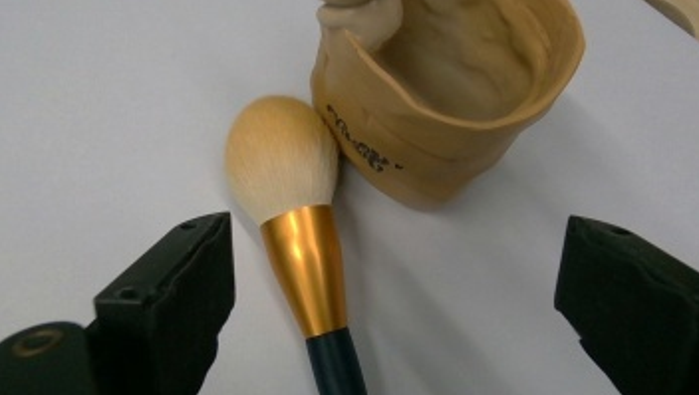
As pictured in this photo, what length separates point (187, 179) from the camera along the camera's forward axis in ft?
0.608

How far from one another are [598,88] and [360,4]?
14.8cm

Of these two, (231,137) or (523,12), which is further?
(231,137)

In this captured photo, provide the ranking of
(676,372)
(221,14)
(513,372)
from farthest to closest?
(221,14) → (513,372) → (676,372)

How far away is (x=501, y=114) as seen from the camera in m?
0.184

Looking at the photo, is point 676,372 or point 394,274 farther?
point 394,274

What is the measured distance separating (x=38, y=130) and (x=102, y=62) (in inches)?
1.66

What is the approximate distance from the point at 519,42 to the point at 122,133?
0.550 ft

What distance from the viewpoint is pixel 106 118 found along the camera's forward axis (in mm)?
196

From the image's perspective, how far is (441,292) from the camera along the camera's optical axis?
0.174m

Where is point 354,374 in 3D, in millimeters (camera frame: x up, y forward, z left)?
(-62, 149, -2)

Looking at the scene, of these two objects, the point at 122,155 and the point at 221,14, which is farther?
the point at 221,14

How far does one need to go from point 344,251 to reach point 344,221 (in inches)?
0.51

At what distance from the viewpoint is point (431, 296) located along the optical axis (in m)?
0.174

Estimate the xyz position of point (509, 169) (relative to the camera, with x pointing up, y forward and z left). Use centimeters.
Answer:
(1.2, 19.3, -7.2)

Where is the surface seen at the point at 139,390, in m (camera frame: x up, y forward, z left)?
(-0.029, 0.065, 0.032)

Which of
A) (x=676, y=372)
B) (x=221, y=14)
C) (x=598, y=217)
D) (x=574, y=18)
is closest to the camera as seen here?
(x=676, y=372)

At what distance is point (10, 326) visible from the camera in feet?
0.539

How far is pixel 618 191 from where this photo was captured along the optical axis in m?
0.190

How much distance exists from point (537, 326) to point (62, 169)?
210 mm

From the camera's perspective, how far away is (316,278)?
0.155 meters

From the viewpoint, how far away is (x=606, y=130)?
0.200 meters

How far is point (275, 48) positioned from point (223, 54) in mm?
25
